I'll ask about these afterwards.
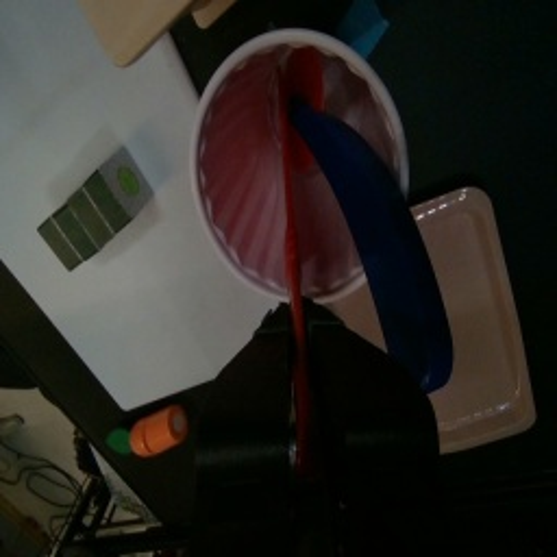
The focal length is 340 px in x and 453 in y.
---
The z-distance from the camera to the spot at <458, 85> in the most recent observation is 9.0 in.
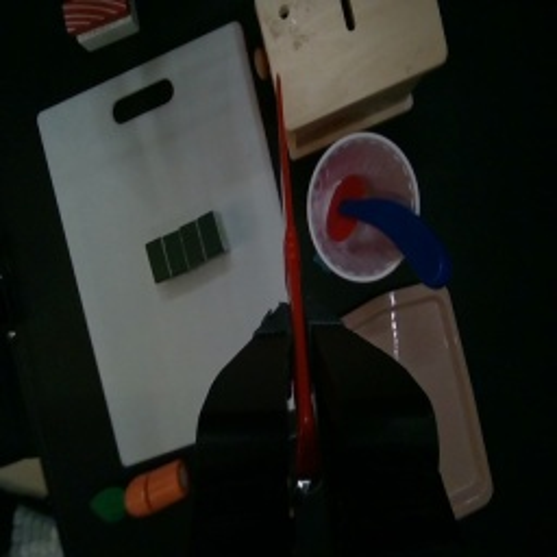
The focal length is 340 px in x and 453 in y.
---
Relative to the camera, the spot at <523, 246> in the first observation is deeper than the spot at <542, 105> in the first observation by 1.7 in.
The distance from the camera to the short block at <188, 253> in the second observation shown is 14.5 in.
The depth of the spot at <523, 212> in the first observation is 10.1 in.
